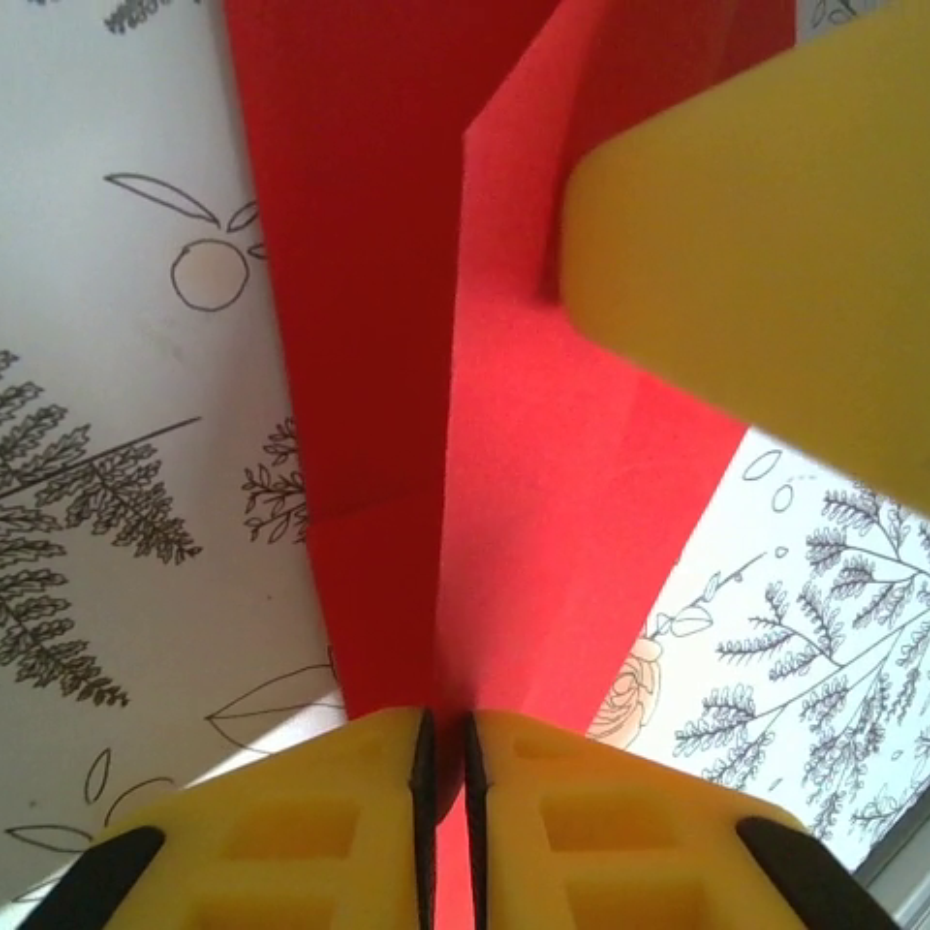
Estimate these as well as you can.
(1) Give the straight-line distance between the bright red creased paper sheet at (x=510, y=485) and the tool tip. Use inches. Just the number.
Solution: 1.3
